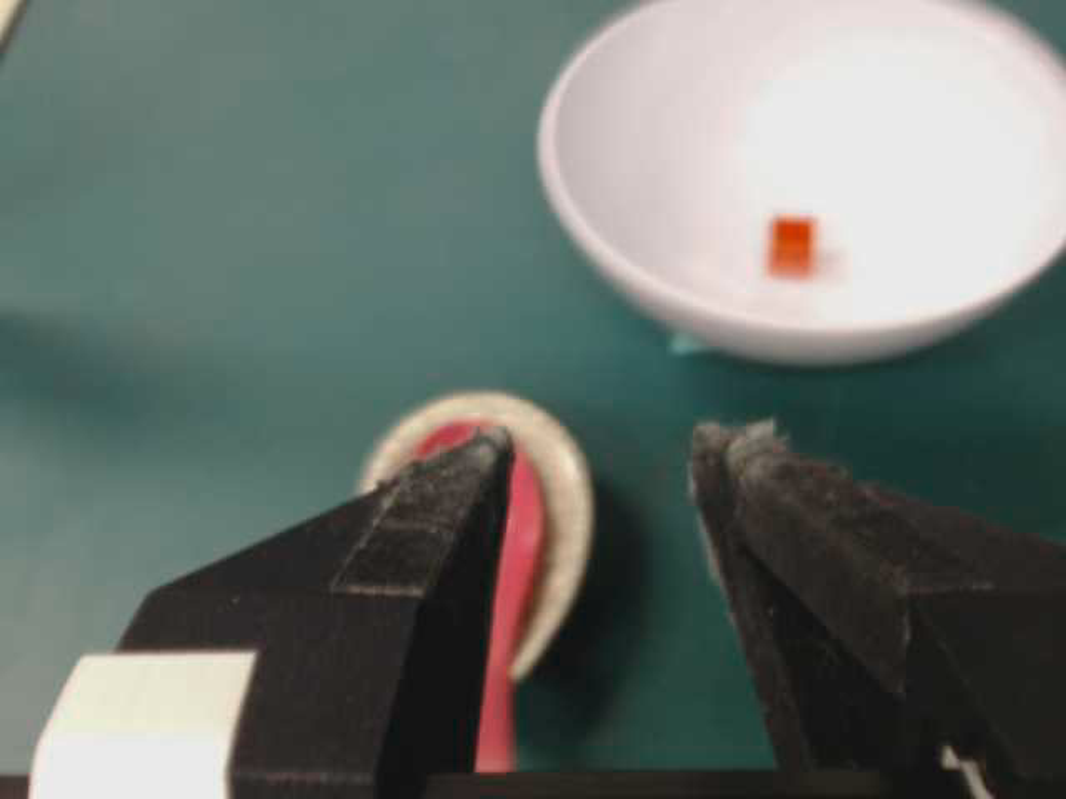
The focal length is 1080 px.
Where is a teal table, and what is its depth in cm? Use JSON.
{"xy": [232, 218], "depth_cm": 40.4}
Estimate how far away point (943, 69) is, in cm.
34.8
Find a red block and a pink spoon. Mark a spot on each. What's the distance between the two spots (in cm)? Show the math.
Red block: at (792, 245), depth ~ 34.1 cm
Pink spoon: at (518, 550), depth ~ 29.1 cm
Gap in the image plane ~ 12.4 cm
Depth gap = 34.1 - 29.1 = 5.0 cm
Straight-line distance = sqrt(gap in the image plane**2 + depth gap**2) = sqrt(12.4**2 + 5.0**2) = 13.4 cm
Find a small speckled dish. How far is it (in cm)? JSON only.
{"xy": [567, 501], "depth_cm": 29.3}
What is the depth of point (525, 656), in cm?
26.5
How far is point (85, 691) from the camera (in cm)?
7.6
